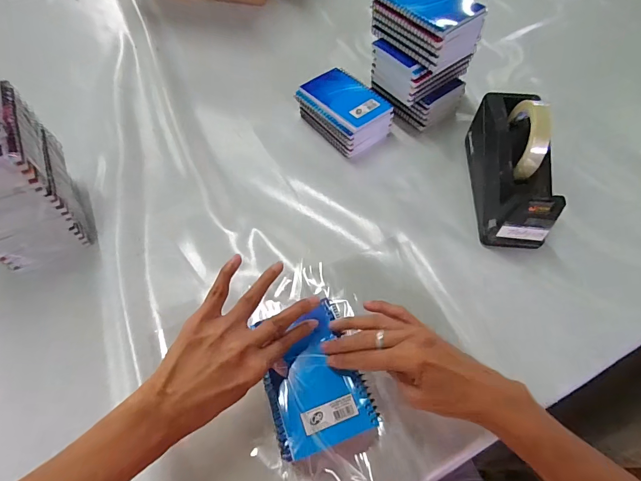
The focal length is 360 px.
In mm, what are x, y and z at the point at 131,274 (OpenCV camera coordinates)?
(-238, 43, 460)

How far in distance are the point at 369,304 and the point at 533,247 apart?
0.837 ft

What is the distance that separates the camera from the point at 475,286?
1.515 feet

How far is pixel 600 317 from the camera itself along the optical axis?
440 millimetres

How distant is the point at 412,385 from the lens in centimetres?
30.3

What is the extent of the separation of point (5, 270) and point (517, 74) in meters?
0.897

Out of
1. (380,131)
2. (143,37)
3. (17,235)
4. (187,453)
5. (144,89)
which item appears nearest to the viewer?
(187,453)

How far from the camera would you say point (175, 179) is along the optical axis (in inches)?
21.16

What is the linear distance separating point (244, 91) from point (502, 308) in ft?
1.905

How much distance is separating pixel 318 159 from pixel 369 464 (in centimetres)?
41.0

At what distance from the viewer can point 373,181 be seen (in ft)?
1.782

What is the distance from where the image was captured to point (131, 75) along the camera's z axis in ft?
2.195

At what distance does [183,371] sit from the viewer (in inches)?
11.12

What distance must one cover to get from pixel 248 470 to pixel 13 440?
0.871ft

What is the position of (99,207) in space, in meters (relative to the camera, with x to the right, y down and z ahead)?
(-0.321, -0.048, 0.529)

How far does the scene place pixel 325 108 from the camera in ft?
1.792

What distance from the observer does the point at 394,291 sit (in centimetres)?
45.4

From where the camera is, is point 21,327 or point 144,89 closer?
point 21,327

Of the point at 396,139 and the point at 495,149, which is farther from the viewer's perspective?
the point at 396,139

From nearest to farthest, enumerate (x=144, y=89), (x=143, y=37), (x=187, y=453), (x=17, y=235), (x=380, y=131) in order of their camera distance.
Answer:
1. (x=187, y=453)
2. (x=17, y=235)
3. (x=380, y=131)
4. (x=144, y=89)
5. (x=143, y=37)

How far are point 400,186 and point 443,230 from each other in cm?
9.2

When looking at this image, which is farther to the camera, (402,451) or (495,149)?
(495,149)

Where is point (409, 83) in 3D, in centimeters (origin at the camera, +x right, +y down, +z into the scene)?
(13.0, -22.9, 53.1)
